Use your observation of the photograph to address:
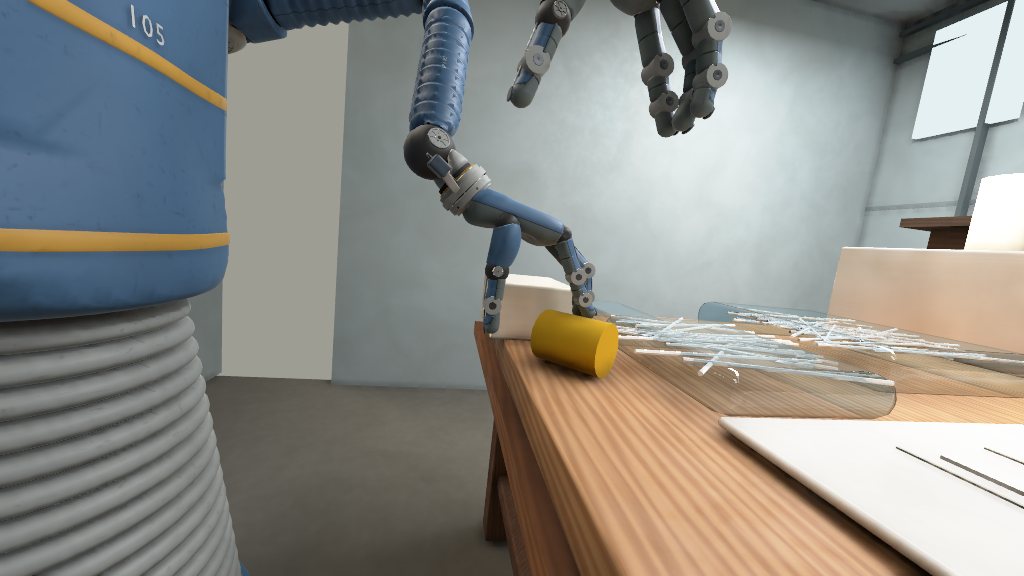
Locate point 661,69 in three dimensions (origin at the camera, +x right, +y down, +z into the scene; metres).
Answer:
(0.173, -0.253, 0.422)

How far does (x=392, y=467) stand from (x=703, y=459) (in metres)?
1.409

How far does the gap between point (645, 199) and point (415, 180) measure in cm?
143.8

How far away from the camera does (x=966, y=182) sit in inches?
82.28

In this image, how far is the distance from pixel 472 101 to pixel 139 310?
1979mm

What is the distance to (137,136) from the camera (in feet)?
1.403

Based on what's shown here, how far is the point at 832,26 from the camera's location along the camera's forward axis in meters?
2.396

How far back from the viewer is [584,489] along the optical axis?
1.014ft

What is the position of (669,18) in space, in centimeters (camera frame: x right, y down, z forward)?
(17.1, -29.3, 39.6)

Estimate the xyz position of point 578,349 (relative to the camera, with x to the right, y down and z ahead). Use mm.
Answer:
(104, 96, 569)

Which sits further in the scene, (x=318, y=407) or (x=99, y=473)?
(x=318, y=407)

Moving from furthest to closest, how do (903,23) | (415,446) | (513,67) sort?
1. (903,23)
2. (513,67)
3. (415,446)

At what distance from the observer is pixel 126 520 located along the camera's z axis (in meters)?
0.438

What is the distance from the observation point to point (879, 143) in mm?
2578

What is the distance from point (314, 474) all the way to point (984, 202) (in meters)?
2.400

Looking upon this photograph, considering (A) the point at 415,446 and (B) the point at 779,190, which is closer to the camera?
(A) the point at 415,446

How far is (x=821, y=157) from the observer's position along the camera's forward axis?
2.517 metres

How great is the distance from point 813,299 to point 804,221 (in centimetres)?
58.1

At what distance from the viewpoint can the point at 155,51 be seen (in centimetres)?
45.9

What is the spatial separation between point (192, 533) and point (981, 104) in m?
3.749

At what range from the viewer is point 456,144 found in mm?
2112

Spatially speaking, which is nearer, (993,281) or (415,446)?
(993,281)

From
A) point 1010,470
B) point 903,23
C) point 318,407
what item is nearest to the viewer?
point 1010,470
